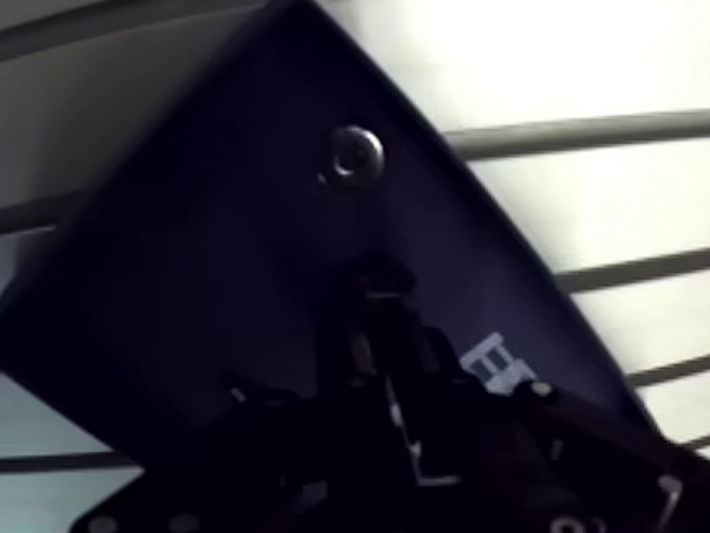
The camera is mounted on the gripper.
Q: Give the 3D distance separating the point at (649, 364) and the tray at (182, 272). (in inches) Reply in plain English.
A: That's roughly 6.8 inches.
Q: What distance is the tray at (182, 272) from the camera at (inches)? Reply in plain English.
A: I'd say 6.7 inches.
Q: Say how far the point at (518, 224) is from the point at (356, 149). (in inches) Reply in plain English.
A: They're about 2.3 inches apart.
